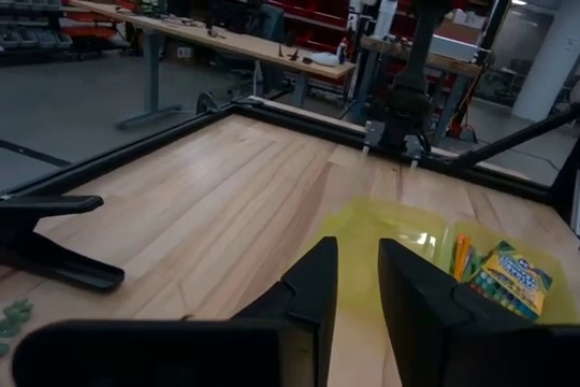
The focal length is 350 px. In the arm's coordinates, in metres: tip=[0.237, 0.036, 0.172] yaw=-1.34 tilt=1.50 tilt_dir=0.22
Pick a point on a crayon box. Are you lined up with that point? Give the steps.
Crayon box: pixel (512, 281)
Spot straight below the gripper: below the image
Error right in the image ~ 0.227 m
Error up in the image ~ 0.223 m
Image right, in the arm's axes = (cos(yaw), sin(yaw)) = (cos(-1.34), sin(-1.34)) = (0.229, -0.973)
Image up, in the arm's axes = (-sin(yaw), cos(yaw)) = (0.973, 0.229)
Move = error right * image right + error up * image up = 0.227 * (0.229, -0.973) + 0.223 * (0.973, 0.229) = (0.269, -0.170) m
Goal = tip + move = (0.237, 0.036) + (0.269, -0.170) = (0.506, -0.134) m
Distance to move = sqrt(0.269**2 + (-0.170)**2) = 0.318 m
Lined up (within 0.02 m)? 0.318 >= 0.02, so no
